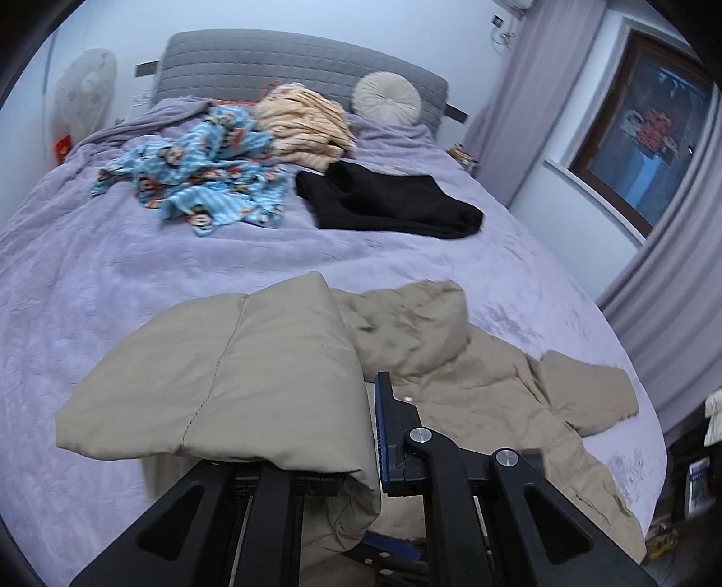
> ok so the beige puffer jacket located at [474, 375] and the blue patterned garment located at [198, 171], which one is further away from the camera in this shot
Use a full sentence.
Looking at the beige puffer jacket located at [474, 375] and the blue patterned garment located at [198, 171], the one further back is the blue patterned garment.
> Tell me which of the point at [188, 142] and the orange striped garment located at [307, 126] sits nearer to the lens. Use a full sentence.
Measured from the camera, the closer of the point at [188, 142] and the orange striped garment located at [307, 126] is the point at [188, 142].
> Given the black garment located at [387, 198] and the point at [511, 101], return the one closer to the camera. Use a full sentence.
Measured from the camera, the closer of the black garment located at [387, 198] and the point at [511, 101] is the black garment located at [387, 198].
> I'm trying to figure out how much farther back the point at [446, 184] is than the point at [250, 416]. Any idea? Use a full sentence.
In this image, the point at [446, 184] is behind the point at [250, 416] by roughly 91.6 cm.
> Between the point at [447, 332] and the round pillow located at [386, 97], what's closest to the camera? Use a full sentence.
Looking at the point at [447, 332] and the round pillow located at [386, 97], the camera sits closer to the point at [447, 332].
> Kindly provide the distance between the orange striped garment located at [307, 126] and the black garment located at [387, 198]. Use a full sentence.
The direct distance between the orange striped garment located at [307, 126] and the black garment located at [387, 198] works out to 38.9 cm.
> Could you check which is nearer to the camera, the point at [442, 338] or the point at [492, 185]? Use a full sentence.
From the camera's viewpoint, the closer of the point at [442, 338] and the point at [492, 185] is the point at [442, 338].
